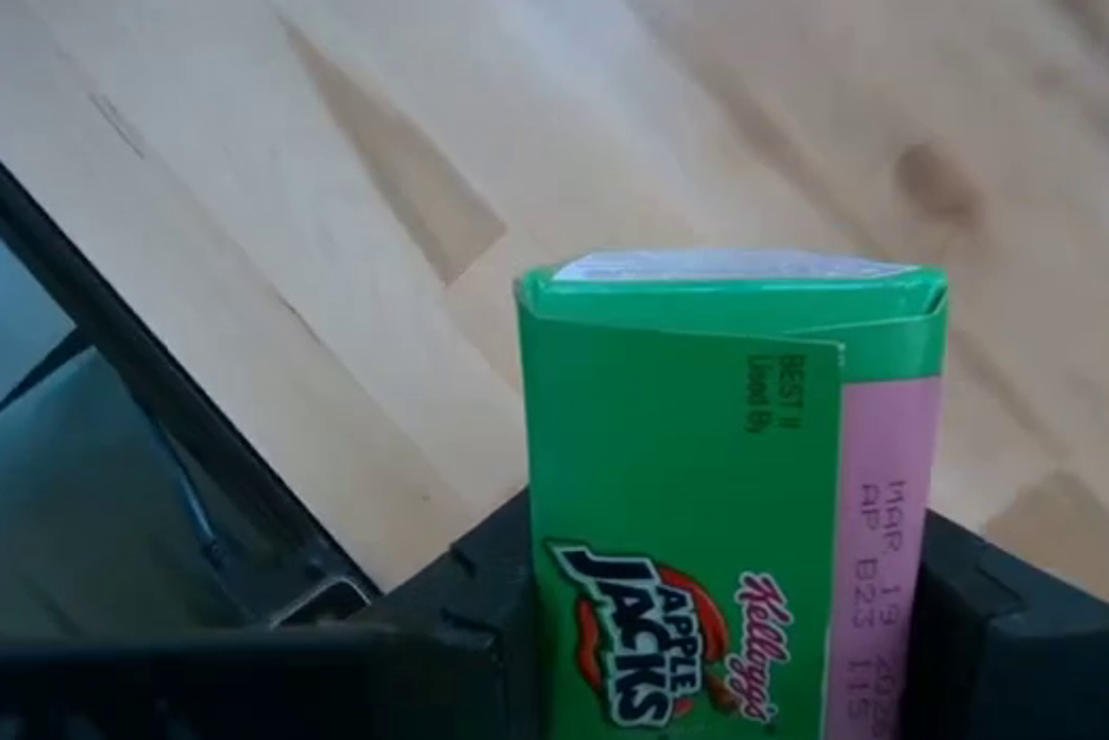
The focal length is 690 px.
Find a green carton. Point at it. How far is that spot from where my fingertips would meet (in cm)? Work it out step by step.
Where the fingertips would meet: pixel (704, 491), depth ≈ 10.9 cm
Green carton: pixel (722, 501), depth ≈ 6.5 cm
Ahead = object depth - fingertip depth = 6.5 - 10.9 = -4.4 cm
Right of the fingertips ≈ -0.3 cm
Down from the fingertips ≈ -0.7 cm
Straight-line distance = sqrt(ahead^2 + right^2 + down^2) = sqrt((-4.4)^2 + (-0.3)^2 + (-0.7)^2) = 4.5 cm
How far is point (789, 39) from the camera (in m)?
0.229
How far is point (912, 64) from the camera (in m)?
0.224
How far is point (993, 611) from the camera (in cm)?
6.2
